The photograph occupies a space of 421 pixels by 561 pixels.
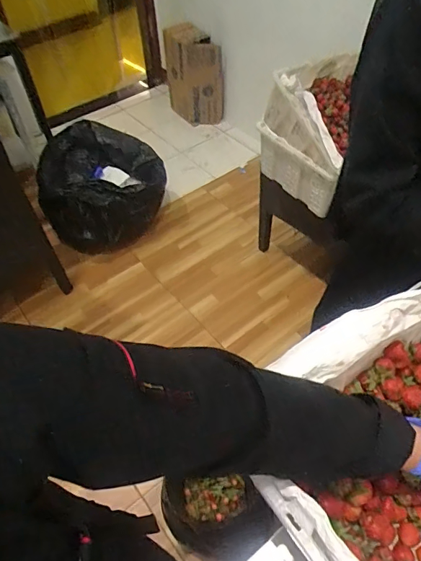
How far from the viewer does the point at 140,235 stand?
5.646 ft

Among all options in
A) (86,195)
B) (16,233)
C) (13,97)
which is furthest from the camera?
(13,97)

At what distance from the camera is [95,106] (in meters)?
2.263

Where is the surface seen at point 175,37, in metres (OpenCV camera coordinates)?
(-0.154, -1.072, 1.933)

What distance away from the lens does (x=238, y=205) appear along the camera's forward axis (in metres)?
1.967

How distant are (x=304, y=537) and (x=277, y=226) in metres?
1.443

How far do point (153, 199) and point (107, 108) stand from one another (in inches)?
32.66

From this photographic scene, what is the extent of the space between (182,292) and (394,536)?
126.7 centimetres

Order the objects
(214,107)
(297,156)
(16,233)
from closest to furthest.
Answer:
(297,156), (16,233), (214,107)

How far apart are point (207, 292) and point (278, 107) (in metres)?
0.732

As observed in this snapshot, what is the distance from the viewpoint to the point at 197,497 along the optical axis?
1126 millimetres

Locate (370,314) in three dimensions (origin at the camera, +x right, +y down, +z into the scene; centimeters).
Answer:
(19.4, 4.1, 53.0)

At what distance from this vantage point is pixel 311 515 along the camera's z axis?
0.410m

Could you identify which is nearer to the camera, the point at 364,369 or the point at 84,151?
the point at 364,369

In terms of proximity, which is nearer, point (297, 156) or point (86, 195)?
point (297, 156)

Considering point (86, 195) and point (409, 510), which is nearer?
point (409, 510)

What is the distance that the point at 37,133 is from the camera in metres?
2.093

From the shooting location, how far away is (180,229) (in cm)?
178.6

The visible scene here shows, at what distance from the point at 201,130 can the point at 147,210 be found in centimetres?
72.9

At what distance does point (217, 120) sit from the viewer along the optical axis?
2.405 meters

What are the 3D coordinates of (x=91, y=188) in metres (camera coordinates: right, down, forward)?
(-0.445, -0.343, 1.633)

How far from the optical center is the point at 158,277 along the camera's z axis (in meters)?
1.725

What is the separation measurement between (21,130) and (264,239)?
128.6cm
